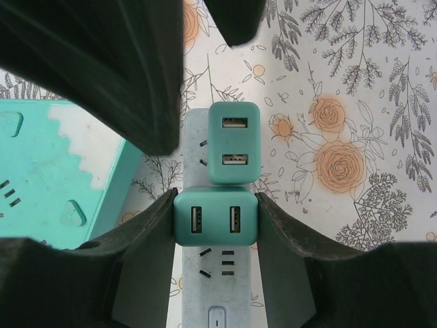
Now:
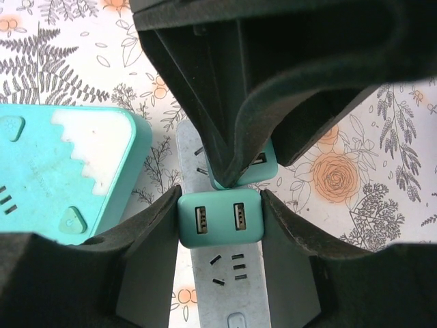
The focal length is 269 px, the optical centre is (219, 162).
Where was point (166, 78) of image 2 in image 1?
moved
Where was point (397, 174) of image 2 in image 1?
[407, 163]
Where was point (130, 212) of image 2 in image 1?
[130, 202]
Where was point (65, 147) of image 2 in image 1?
[62, 142]
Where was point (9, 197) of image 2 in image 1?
[13, 190]
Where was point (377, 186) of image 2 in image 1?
[384, 176]
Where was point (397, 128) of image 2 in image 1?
[409, 114]
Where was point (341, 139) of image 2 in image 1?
[348, 126]
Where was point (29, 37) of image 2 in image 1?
hidden
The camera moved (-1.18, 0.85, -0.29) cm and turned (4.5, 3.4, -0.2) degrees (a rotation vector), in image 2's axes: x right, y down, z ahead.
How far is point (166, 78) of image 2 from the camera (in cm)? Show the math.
In image 1: it moved, so can't triangulate
Depth by eye ≈ 10.5 cm
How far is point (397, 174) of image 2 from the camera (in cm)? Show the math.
In image 1: (407, 163)
Lens distortion: small
With the camera's turn undone = (407, 163) rotated by (-4.5, -3.4, 0.2) degrees = (385, 184)
Parallax in x = 385 − 397 = -12 px
Pixels from centre = 385 − 219 = 166 px
Depth = (focal length × move right − pixels from centre × move ahead) / parallax = (269 × (-1.18) − 166 × (-0.29)) / (-12) = (-317.42 − (-48.14)) / (-12) = -269.28 / (-12) = 22.4 cm
